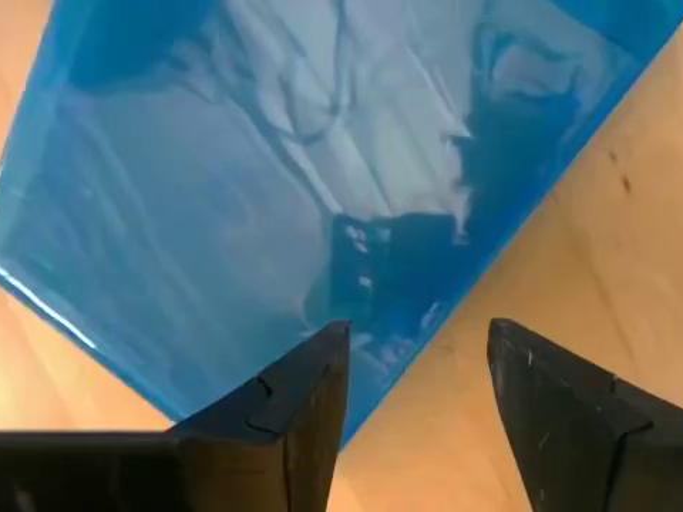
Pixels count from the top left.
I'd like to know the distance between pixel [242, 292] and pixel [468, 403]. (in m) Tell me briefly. Estimated: 0.076 m.
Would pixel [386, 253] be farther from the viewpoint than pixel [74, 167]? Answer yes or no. No
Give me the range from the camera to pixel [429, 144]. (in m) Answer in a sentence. Pixel [429, 144] sits about 0.120 m away.
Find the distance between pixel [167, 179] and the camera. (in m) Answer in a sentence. The depth is 0.147 m.
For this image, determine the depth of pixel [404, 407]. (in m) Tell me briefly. About 0.139 m from the camera.
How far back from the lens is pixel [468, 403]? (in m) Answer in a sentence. That's 0.131 m.
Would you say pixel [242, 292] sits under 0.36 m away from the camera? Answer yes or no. Yes
